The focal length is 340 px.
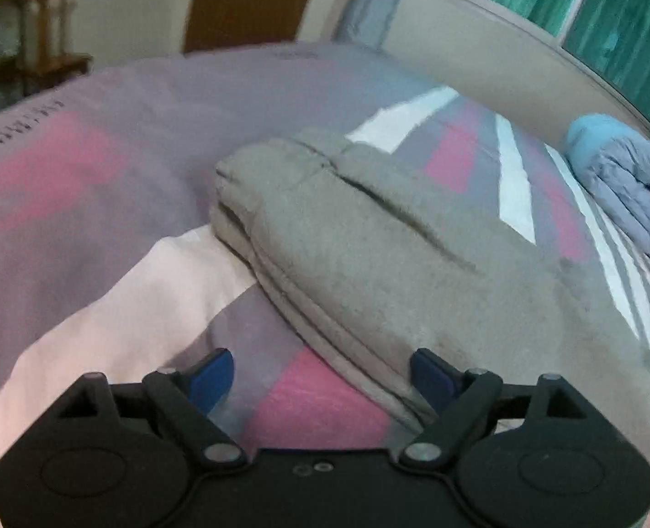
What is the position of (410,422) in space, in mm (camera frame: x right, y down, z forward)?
(40, 73, 143)

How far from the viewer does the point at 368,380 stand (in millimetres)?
152

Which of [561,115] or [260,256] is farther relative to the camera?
[561,115]

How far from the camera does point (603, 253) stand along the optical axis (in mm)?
406

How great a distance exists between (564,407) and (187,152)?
0.281m

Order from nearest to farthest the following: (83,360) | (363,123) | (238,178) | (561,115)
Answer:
(83,360)
(238,178)
(363,123)
(561,115)

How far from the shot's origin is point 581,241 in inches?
15.54

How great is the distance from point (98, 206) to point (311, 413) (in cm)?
17.8

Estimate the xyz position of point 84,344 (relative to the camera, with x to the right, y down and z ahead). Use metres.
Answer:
(-0.108, 0.035, 0.122)

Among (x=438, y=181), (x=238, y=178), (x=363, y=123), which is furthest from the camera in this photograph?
(x=363, y=123)

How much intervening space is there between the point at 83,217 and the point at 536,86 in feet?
5.716

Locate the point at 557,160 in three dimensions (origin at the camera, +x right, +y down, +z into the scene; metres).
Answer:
(0.688, -0.315, 0.808)

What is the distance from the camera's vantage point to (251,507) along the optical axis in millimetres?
45

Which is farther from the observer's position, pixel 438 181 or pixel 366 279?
pixel 438 181

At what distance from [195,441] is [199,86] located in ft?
1.310

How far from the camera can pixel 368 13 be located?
3.955 feet

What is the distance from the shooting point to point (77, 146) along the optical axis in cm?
20.9

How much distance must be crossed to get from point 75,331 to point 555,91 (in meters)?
1.813

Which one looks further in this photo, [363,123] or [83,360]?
[363,123]

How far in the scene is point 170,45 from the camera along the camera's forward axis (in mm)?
1671

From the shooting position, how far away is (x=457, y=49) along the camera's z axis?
1.272 metres

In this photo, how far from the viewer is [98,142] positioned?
21.9 cm

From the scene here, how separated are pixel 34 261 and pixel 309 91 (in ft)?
1.329
